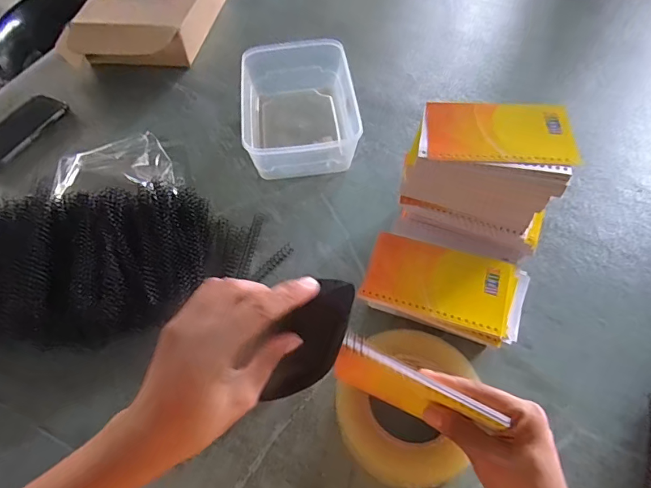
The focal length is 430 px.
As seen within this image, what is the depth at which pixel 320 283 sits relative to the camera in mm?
283

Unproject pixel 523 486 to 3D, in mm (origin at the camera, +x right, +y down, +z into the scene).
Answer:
(130, 159, 293)

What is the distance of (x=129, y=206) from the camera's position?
1.605 feet

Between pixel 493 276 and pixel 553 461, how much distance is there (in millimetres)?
173

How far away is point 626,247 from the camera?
0.54 m

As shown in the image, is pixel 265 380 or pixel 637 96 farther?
pixel 637 96

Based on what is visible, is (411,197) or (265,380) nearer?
(265,380)

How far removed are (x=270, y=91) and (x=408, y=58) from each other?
0.26 meters

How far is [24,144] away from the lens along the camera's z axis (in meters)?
0.68

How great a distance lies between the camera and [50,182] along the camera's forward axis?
2.065 ft

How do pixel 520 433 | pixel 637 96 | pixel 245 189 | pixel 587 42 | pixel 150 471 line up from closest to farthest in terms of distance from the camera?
1. pixel 150 471
2. pixel 520 433
3. pixel 245 189
4. pixel 637 96
5. pixel 587 42

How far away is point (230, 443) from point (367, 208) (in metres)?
0.32

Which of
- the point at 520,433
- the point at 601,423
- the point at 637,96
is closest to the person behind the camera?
the point at 520,433

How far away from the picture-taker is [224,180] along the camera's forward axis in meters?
0.62

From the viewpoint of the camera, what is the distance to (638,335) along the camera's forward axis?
48.9 cm

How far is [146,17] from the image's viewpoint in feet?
2.55

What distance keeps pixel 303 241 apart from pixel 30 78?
0.63m

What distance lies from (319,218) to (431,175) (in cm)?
17.9

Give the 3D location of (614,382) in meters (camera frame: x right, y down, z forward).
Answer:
(0.292, 0.140, 0.458)

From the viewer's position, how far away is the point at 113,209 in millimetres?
480

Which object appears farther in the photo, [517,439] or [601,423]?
[601,423]

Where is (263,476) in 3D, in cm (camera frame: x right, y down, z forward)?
(-5.8, 21.8, 40.3)

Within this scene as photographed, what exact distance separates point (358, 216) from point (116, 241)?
0.29 metres
